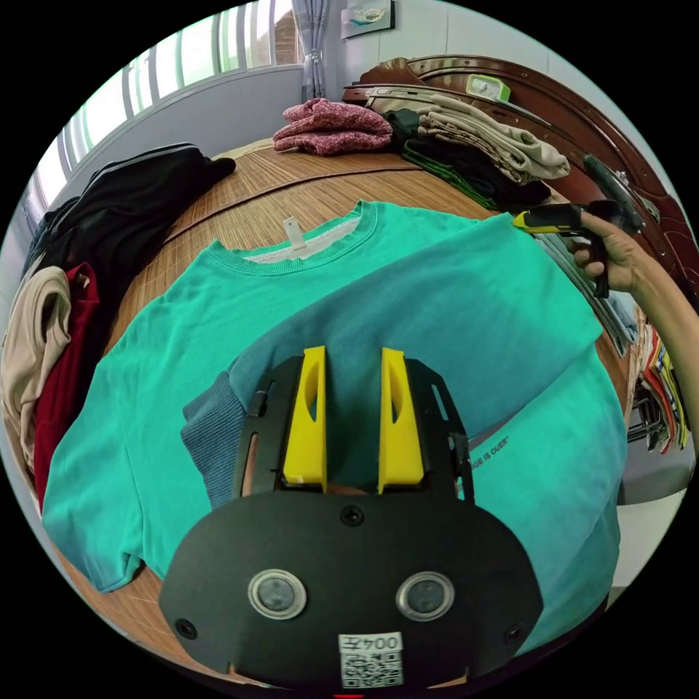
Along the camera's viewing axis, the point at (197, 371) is 6.4 inches out.
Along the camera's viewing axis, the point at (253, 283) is 8.1 inches out.
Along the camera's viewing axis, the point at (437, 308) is 7.1 inches out.
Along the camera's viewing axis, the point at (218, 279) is 8.1 inches out.
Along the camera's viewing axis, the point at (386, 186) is 12.9 inches out.
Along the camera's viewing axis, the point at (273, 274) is 8.2 inches out.
